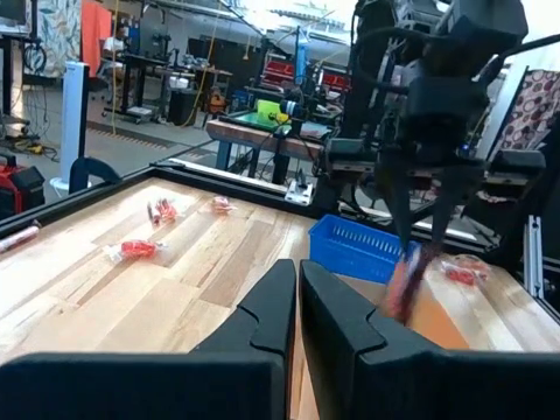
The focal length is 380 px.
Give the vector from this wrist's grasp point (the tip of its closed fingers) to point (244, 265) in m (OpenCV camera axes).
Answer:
(-0.055, 0.056, 0.406)

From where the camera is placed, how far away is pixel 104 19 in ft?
13.260

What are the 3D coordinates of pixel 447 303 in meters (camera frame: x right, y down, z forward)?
(0.237, 0.133, 0.541)

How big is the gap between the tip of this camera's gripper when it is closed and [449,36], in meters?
0.301

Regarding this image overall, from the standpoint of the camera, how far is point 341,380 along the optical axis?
0.067m

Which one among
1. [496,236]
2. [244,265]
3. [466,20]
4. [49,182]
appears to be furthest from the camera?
[49,182]

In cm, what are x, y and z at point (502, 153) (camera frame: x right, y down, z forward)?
(19.5, -5.0, 33.8)

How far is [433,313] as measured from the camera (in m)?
0.382

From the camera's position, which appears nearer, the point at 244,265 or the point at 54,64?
the point at 244,265

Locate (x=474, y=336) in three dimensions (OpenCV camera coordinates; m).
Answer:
(0.242, 0.158, 0.475)

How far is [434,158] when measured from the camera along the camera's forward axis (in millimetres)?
336

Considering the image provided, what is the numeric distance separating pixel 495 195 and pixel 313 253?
9.50 inches

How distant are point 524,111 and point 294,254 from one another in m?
4.465

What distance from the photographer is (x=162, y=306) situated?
1.282 ft

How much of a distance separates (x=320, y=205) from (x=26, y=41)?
155.65 inches

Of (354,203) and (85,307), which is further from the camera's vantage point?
(354,203)

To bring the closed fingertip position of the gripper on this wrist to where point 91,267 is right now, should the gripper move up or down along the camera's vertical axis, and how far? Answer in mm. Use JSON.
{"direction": "down", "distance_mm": 46}

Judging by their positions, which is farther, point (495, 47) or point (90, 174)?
point (90, 174)

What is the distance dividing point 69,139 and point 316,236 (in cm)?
268.5

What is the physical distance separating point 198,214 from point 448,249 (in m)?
0.486

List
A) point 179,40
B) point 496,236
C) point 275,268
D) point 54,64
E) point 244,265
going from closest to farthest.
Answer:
point 275,268, point 244,265, point 496,236, point 54,64, point 179,40

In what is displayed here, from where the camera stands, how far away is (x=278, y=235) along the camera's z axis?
0.643 metres

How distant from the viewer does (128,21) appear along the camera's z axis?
421.2cm

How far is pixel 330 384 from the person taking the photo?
0.242 ft

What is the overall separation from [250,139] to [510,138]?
357.7 cm

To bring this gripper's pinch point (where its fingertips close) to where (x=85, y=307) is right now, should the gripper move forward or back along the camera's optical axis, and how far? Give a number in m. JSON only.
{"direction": "forward", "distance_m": 0.251}

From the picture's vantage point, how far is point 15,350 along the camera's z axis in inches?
11.51
